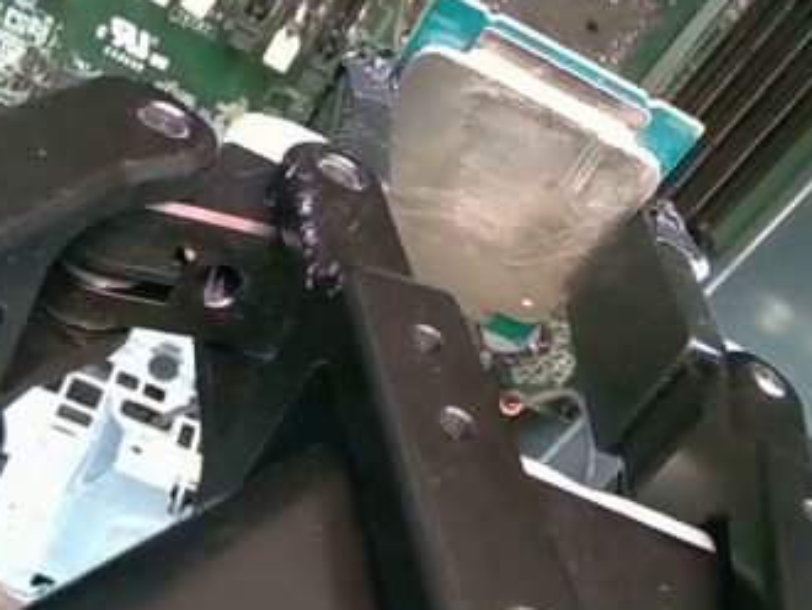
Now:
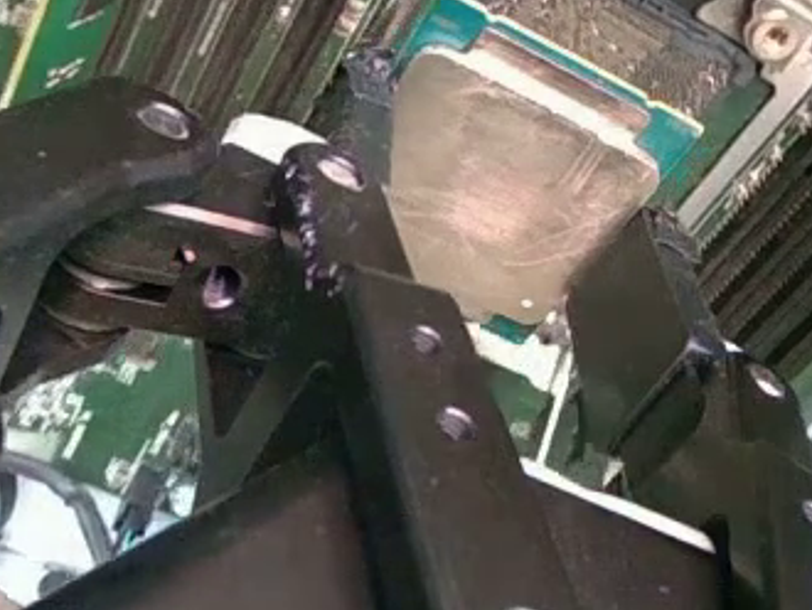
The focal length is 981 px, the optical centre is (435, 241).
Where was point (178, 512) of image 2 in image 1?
hidden
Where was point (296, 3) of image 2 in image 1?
out of view
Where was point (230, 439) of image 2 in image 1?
on the gripper
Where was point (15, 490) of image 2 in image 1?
hidden
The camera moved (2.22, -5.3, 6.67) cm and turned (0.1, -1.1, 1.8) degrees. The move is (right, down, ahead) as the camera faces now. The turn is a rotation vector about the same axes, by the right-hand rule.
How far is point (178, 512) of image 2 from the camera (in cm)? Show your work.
Match in image 1: hidden, so can't triangulate
Estimated depth ≈ 24.6 cm
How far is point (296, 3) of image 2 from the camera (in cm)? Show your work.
Match in image 1: out of view, so can't triangulate
Estimated depth ≈ 17.0 cm
